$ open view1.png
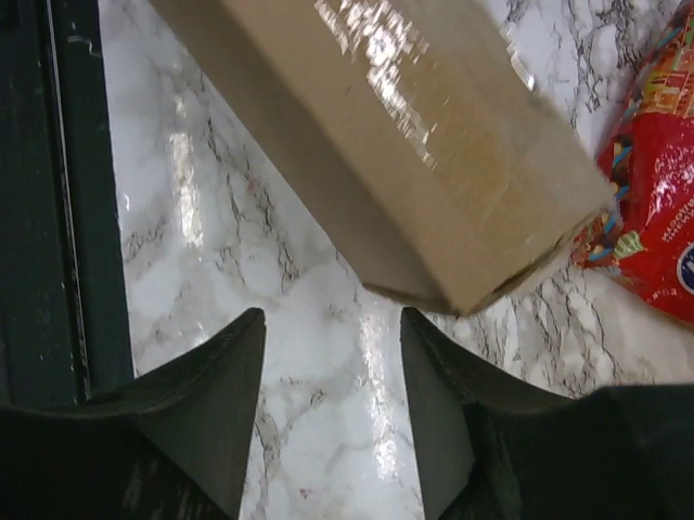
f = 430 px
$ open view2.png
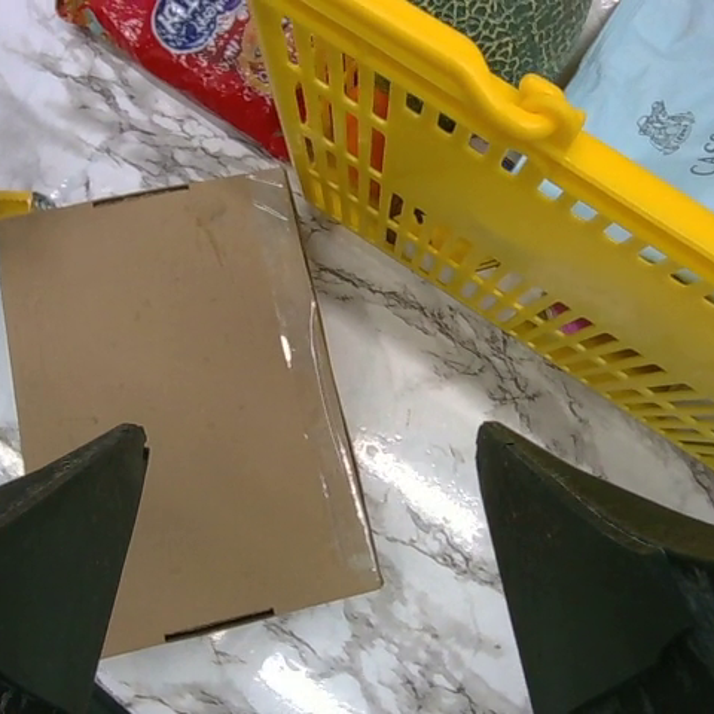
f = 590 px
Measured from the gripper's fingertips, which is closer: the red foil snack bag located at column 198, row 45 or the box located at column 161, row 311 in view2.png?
The box
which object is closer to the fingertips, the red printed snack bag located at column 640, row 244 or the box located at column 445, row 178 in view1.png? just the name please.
The box
